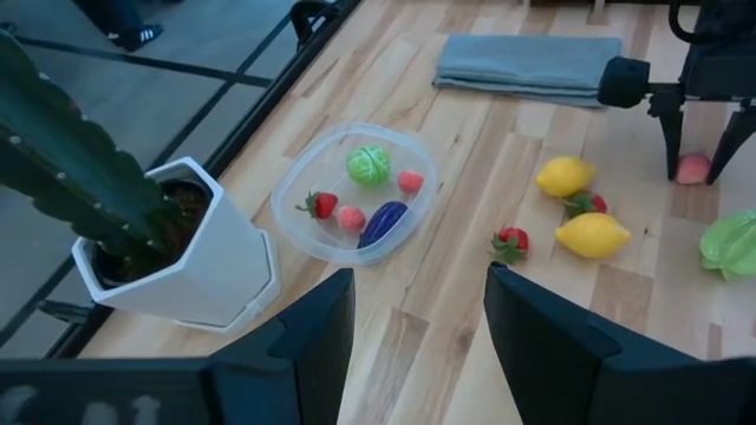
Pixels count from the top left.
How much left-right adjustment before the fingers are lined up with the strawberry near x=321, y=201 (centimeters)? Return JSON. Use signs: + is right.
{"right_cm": -8.0}
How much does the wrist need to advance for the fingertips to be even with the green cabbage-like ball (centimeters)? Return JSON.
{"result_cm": 33.7}
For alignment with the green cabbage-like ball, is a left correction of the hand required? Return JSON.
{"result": true}
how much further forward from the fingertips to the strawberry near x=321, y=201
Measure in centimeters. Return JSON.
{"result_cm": 32.4}
